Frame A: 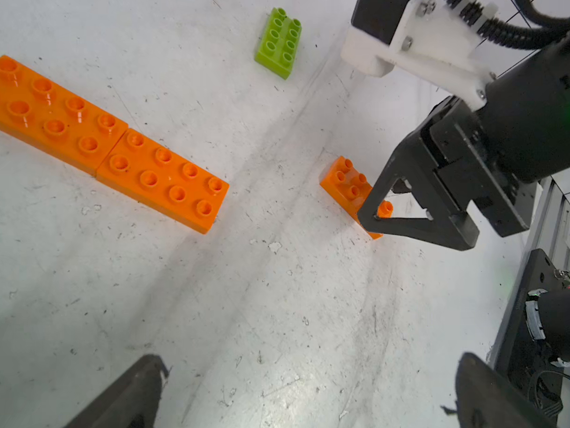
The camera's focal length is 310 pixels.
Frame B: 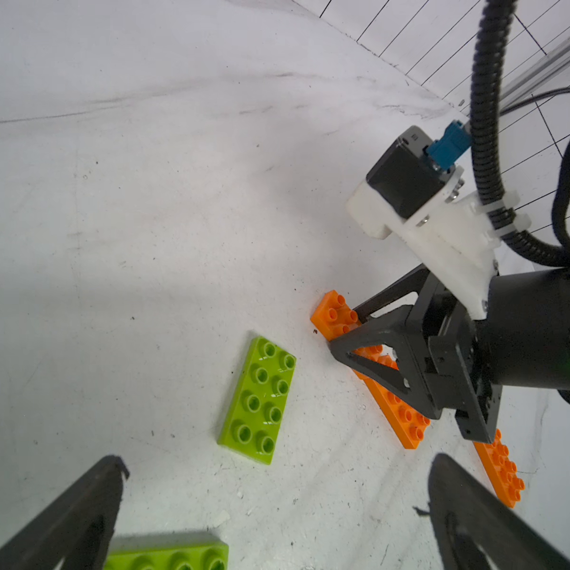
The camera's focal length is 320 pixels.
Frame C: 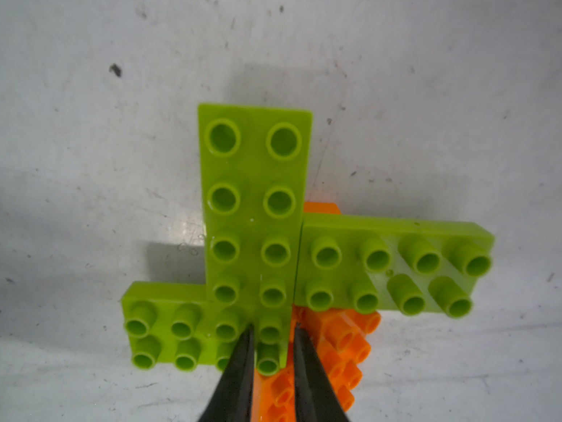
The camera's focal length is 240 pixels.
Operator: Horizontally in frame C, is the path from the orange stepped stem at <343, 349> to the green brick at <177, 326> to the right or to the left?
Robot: left
